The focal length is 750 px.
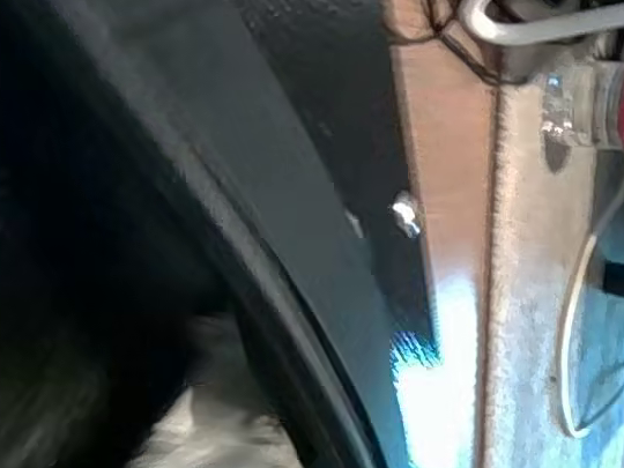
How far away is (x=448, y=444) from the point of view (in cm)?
48.3

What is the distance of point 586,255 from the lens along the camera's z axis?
24.50 inches

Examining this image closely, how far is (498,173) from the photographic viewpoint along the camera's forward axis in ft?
1.566

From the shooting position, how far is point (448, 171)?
0.425 m

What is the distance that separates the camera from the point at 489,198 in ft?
1.557

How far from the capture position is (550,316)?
58.7 centimetres
